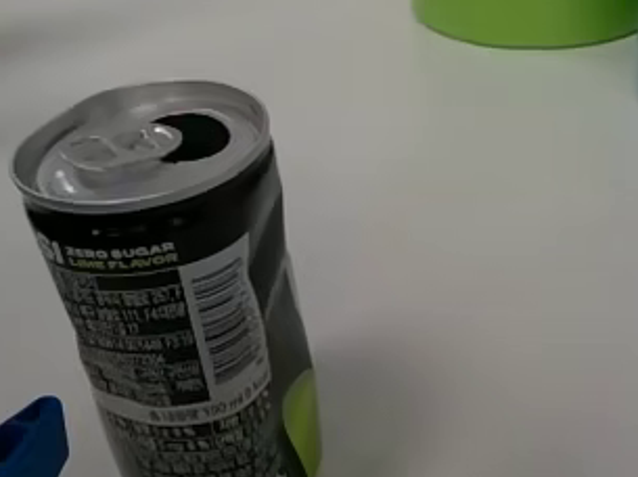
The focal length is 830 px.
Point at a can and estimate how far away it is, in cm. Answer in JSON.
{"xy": [166, 245], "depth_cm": 15.4}
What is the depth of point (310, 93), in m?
0.42
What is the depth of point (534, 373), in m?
0.24
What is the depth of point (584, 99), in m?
0.39
